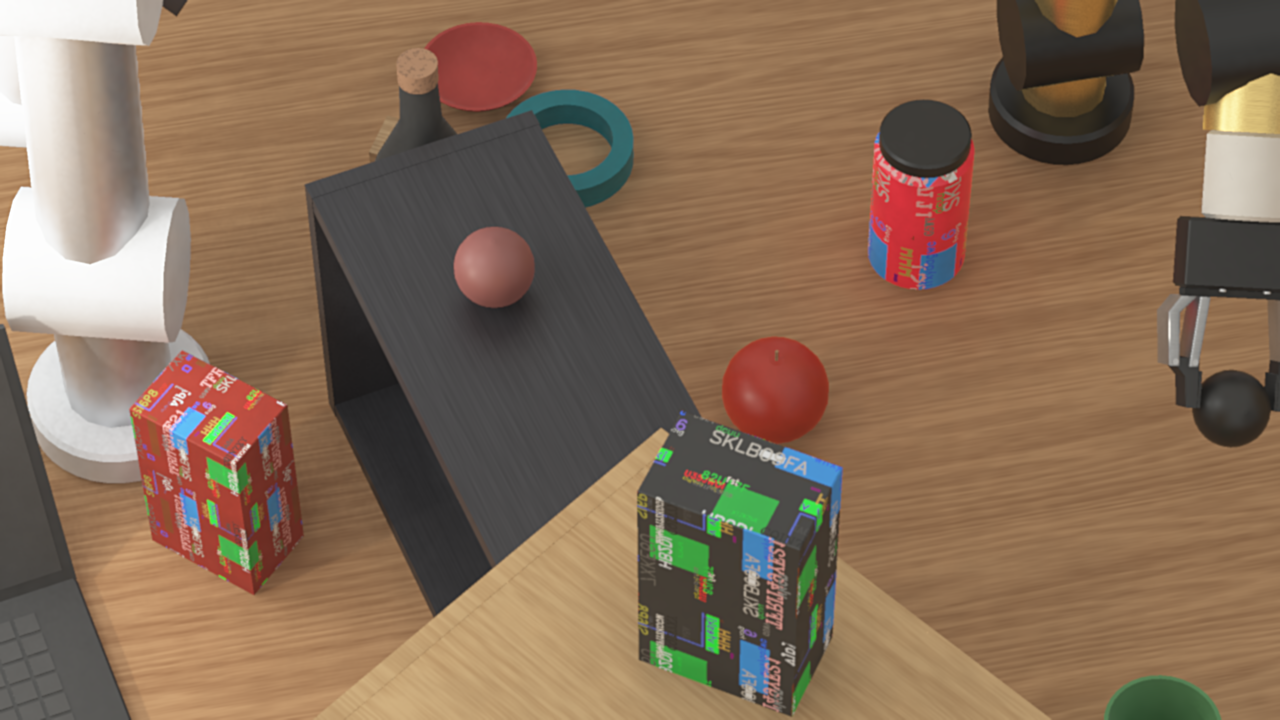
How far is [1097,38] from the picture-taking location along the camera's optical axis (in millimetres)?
3140

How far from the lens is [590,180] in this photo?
10.468 ft

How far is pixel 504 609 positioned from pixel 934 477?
0.755 metres

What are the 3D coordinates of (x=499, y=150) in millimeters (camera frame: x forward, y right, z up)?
(2897, -103, 153)

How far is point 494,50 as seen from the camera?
330.1 centimetres

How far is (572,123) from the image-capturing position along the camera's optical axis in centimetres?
325.9

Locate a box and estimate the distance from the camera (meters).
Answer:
(737,562), 2.204 meters

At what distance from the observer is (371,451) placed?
3.037 m

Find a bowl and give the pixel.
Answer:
(482, 66)

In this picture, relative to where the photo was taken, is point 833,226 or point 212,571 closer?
point 212,571

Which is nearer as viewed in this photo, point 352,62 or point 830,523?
point 830,523

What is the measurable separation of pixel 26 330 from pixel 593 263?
43.2 centimetres

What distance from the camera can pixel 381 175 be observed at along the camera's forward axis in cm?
288.2

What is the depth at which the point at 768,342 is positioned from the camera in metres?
3.027

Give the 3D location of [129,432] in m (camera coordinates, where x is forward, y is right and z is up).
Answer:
(3.024, -0.389, -0.055)

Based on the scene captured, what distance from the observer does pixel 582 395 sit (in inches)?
108.59

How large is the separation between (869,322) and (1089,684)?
14.65 inches

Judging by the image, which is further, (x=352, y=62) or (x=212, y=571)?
(x=352, y=62)

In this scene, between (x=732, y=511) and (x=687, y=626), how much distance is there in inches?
4.61
